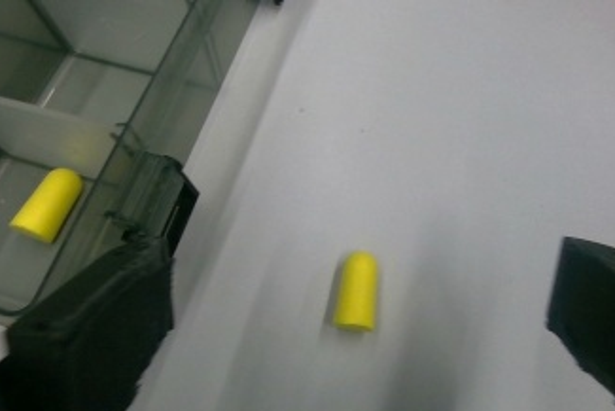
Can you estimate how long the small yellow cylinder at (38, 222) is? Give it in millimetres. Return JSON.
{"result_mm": 25}

